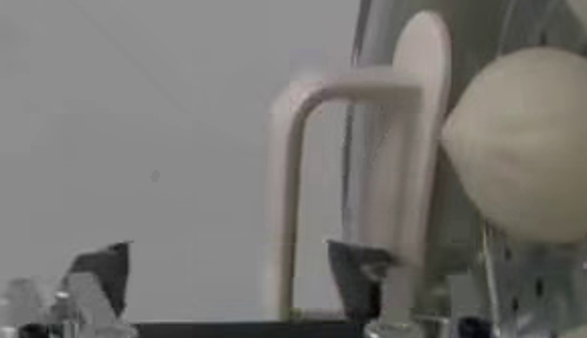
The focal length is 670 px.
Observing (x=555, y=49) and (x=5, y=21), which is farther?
(x=5, y=21)

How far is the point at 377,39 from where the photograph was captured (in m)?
0.323

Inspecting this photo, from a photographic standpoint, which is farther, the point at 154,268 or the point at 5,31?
the point at 154,268

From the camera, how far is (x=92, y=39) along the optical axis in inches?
19.06

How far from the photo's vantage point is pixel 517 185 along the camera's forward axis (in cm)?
26.3

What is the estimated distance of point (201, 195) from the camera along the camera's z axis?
0.533 metres

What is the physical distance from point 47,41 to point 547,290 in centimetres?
37.0

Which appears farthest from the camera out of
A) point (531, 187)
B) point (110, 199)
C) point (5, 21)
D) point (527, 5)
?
point (110, 199)

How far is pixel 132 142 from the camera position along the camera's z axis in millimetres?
511

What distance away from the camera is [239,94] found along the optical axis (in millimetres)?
516

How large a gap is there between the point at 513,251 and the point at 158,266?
0.985 ft

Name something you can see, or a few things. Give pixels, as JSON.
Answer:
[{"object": "handle", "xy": [288, 175]}]

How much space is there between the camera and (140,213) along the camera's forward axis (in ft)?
1.732

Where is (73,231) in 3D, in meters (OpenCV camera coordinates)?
(-0.177, 0.051, 0.522)

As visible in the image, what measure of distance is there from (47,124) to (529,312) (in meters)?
0.355

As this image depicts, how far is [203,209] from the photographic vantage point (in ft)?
1.758

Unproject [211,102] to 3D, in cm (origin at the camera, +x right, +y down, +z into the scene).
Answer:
(-6.5, -5.2, 51.4)
